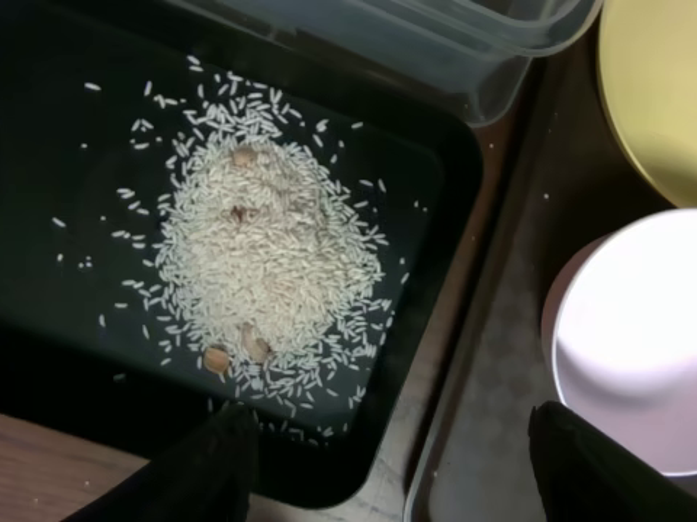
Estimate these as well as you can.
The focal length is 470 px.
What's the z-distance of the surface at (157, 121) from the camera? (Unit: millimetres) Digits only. 238
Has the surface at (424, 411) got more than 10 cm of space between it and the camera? yes
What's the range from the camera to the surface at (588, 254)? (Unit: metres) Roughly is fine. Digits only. 0.20
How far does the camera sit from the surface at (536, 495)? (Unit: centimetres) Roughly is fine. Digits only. 25
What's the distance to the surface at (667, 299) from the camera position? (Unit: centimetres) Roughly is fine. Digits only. 23
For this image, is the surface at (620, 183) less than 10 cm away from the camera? no
